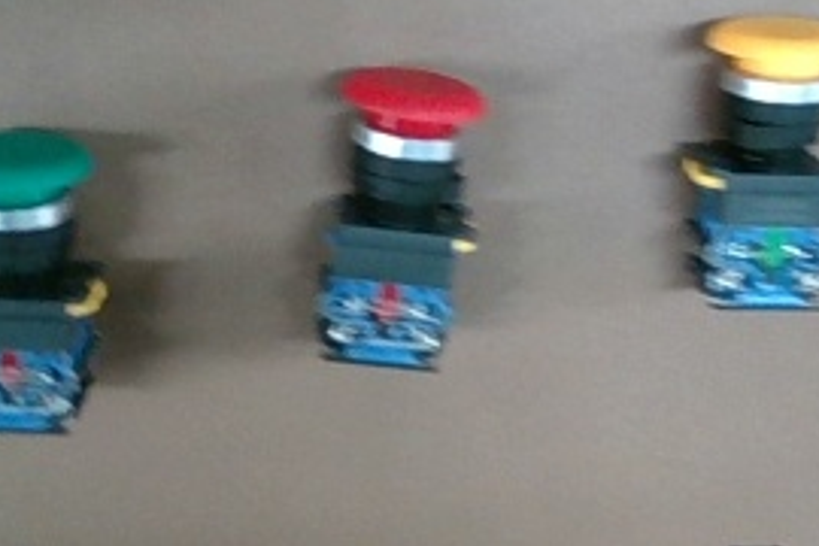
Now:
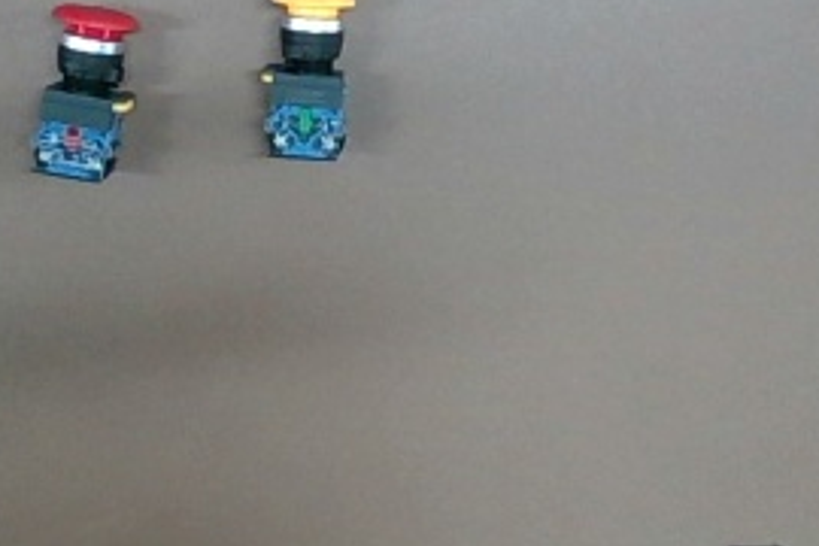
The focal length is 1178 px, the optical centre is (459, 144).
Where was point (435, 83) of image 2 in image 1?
out of view
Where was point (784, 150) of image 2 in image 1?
out of view
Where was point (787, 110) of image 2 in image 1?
out of view
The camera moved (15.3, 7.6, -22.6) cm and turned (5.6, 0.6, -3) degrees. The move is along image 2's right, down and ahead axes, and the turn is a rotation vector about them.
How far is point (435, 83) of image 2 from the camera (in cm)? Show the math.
Same point in image 1: out of view, so can't triangulate
Depth by eye ~ 57.0 cm
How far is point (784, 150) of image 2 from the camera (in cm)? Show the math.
Same point in image 1: out of view, so can't triangulate
Depth by eye ~ 58.7 cm
